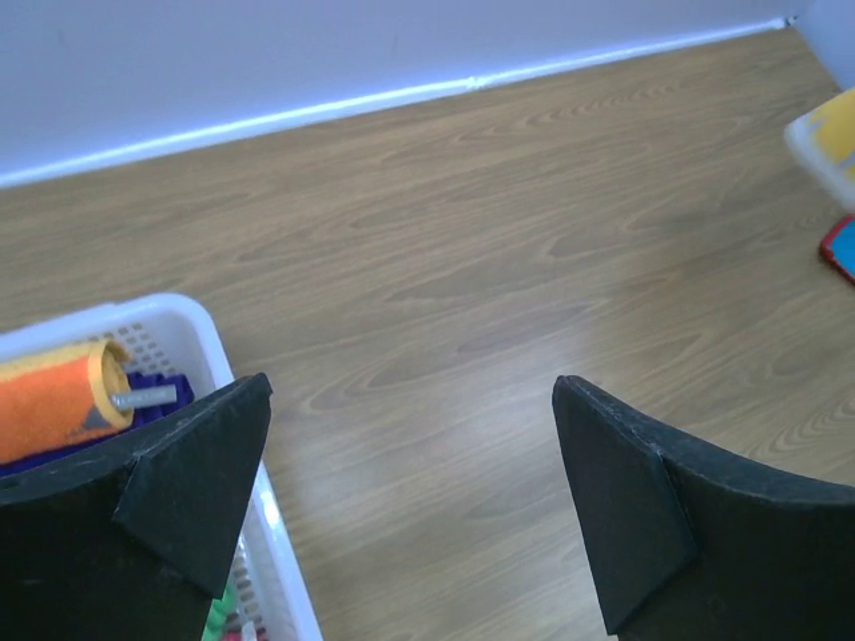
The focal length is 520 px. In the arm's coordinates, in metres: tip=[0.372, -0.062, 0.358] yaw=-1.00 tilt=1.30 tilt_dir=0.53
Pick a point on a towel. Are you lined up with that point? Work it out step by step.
Towel: pixel (55, 393)
Going straight down, the gripper lands at: (373, 498)
Offset right in the image ≈ -0.214 m
Offset up in the image ≈ 0.052 m
Image right, in the arm's axes = (cos(yaw), sin(yaw)) = (cos(-1.00), sin(-1.00)) = (0.540, -0.841)
Image up, in the arm's axes = (-sin(yaw), cos(yaw)) = (0.841, 0.540)
Move = offset right × image right + offset up × image up = -0.214 × (0.540, -0.841) + 0.052 × (0.841, 0.540) = (-0.072, 0.208) m
Goal = tip + move = (0.372, -0.062) + (-0.072, 0.208) = (0.300, 0.146) m
Length of the move = √((-0.072)² + 0.208²) = 0.220 m
Lined up (within 0.02 m)? 0.220 ≥ 0.02, so no
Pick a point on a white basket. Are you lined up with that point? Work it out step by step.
White basket: pixel (167, 330)
Going straight down, the gripper lands at: (373, 498)
Offset right in the image ≈ -0.167 m
Offset up in the image ≈ 0.114 m
Image right, in the arm's axes = (cos(yaw), sin(yaw)) = (cos(-1.00), sin(-1.00)) = (0.540, -0.841)
Image up, in the arm's axes = (-sin(yaw), cos(yaw)) = (0.841, 0.540)
Move = offset right × image right + offset up × image up = -0.167 × (0.540, -0.841) + 0.114 × (0.841, 0.540) = (0.006, 0.202) m
Goal = tip + move = (0.372, -0.062) + (0.006, 0.202) = (0.378, 0.140) m
Length of the move = √(0.006² + 0.202²) = 0.202 m
Lined up (within 0.02 m)? 0.202 ≥ 0.02, so no
